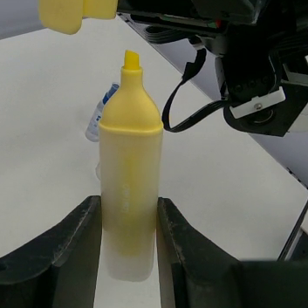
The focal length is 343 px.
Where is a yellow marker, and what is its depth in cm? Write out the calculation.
Position in the image: (128, 168)
Edges: (99, 165), (160, 165)
Apparent span = 160 - 99 = 61 px
True span: about 2.4 cm
Distance = focal length * true span / apparent span = 343 * 2.4 / 61 = 13.5 cm
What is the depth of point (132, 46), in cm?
86.8
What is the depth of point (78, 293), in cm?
9.7
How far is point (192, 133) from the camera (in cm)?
76.8
